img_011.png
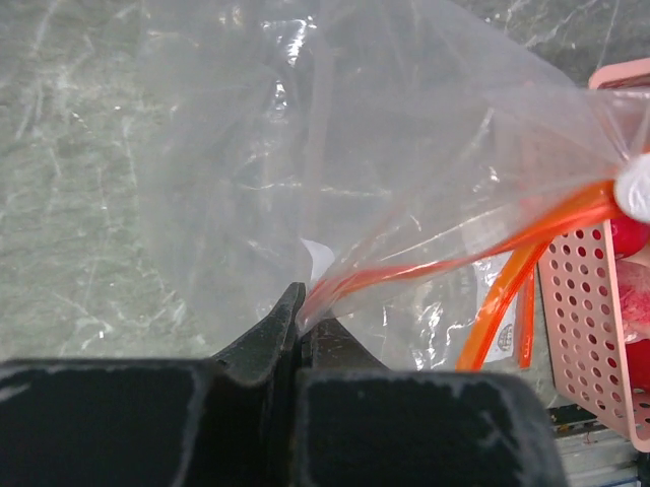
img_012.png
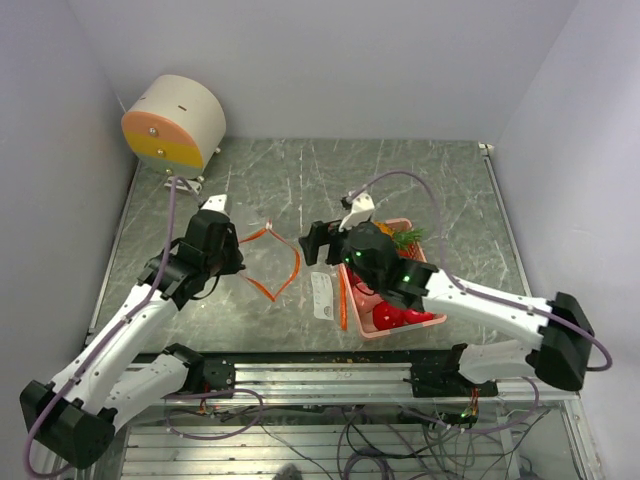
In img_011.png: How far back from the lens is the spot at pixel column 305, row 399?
33 millimeters
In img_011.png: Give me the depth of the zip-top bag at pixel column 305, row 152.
309 millimeters
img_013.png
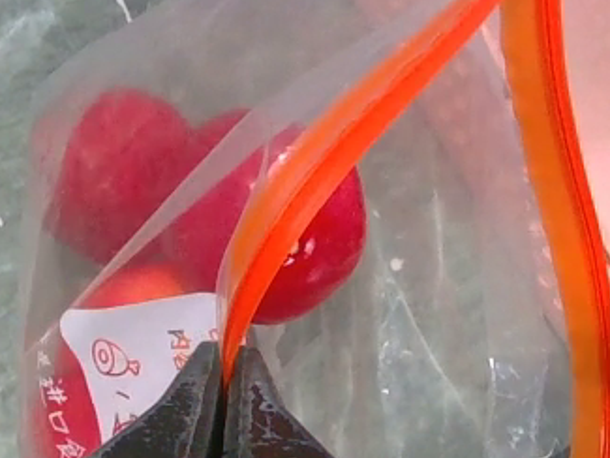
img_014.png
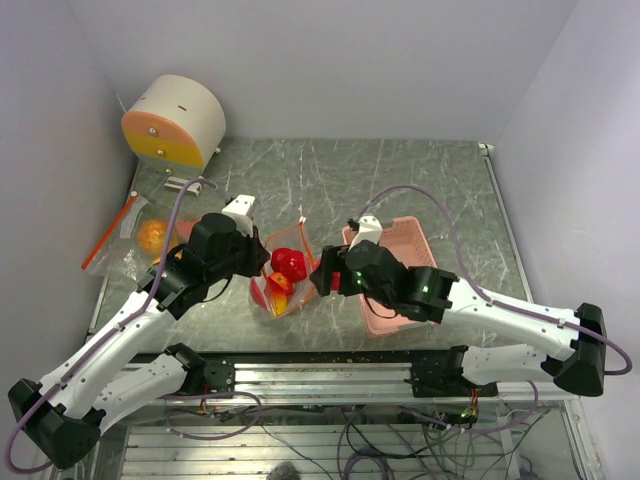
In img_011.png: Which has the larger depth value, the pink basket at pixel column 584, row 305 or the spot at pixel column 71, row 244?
the pink basket at pixel column 584, row 305
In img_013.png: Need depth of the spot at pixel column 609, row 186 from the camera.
446 millimeters
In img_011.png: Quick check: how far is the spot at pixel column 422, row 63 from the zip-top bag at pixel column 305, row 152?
126 millimeters
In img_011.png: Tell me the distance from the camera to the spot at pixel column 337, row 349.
87 millimeters
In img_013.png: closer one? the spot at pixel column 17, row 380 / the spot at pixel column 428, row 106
the spot at pixel column 17, row 380
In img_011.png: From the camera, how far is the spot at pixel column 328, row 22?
306 millimeters
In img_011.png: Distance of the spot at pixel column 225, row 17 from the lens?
287 millimeters
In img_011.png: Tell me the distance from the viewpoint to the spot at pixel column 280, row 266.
309 millimeters
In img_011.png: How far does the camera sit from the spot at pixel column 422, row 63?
328 millimeters
